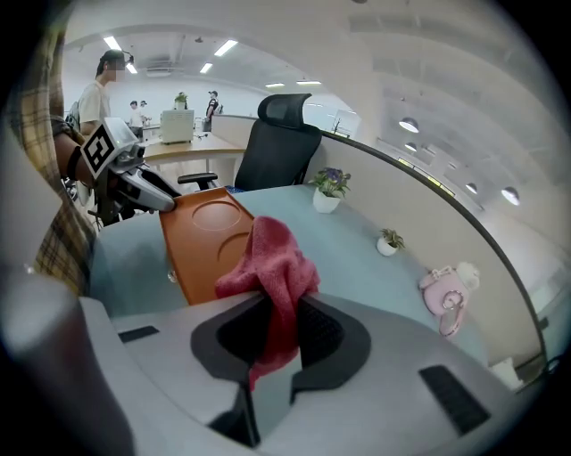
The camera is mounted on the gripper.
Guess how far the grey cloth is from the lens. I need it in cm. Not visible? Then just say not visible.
not visible
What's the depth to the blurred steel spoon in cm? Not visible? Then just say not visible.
not visible
Point to a bunched red cloth, then give the depth in cm. Not visible? Then just say not visible.
(268, 258), 9.5 cm
